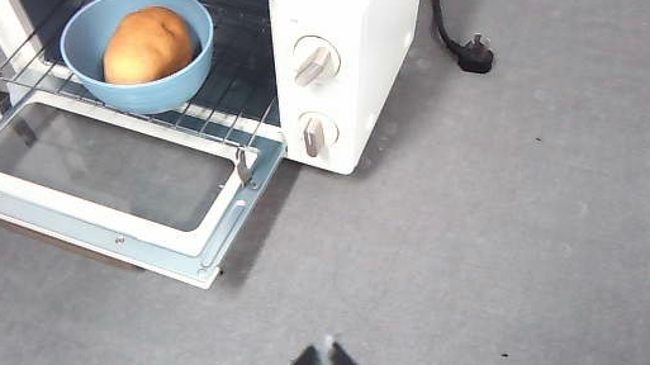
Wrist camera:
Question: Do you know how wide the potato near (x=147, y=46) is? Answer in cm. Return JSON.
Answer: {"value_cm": 6.8}

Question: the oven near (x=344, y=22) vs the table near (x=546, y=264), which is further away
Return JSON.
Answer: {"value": "table"}

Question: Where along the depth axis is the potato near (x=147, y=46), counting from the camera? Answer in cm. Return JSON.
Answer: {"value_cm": 44.3}

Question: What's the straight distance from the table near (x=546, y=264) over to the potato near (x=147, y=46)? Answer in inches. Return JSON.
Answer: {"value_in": 15.0}

